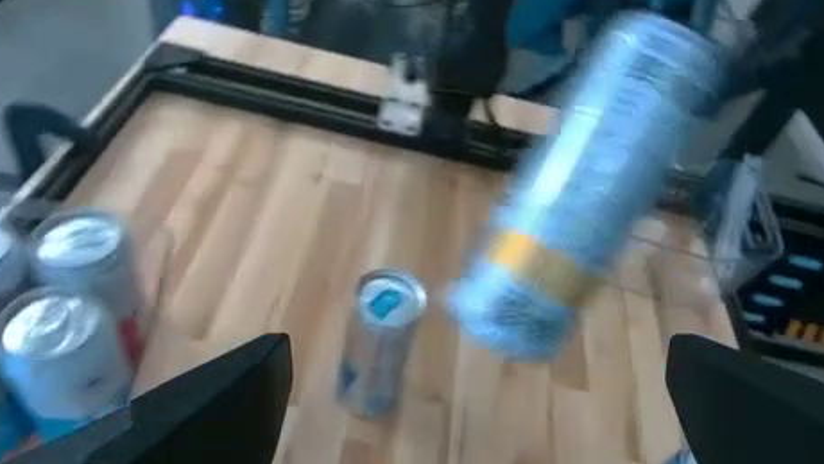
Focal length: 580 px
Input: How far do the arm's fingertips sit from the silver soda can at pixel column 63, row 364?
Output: About 12.9 inches
